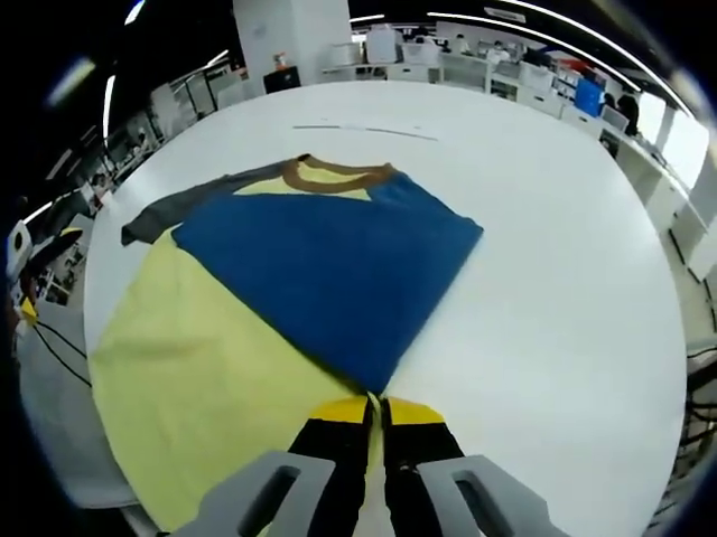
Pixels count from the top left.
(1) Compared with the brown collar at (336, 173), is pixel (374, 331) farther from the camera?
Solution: no
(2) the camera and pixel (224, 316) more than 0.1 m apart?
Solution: yes
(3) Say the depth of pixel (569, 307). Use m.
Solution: 0.134 m, roughly.
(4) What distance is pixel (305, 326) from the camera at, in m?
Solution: It's about 0.144 m away.
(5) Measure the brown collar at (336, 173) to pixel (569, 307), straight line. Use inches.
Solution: Roughly 10.1 in in a straight line.
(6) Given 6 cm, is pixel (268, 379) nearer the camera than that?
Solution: no
